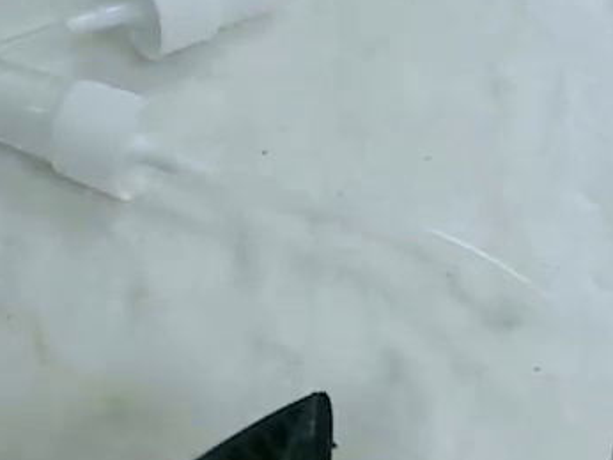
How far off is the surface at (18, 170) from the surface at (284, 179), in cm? ~5.8 cm
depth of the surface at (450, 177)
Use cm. ~19.2 cm
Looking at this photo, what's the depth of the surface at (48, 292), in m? ~0.172 m
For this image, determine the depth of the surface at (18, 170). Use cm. ~18.5 cm
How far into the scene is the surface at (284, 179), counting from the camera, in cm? ~18.9 cm
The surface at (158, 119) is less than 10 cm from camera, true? no
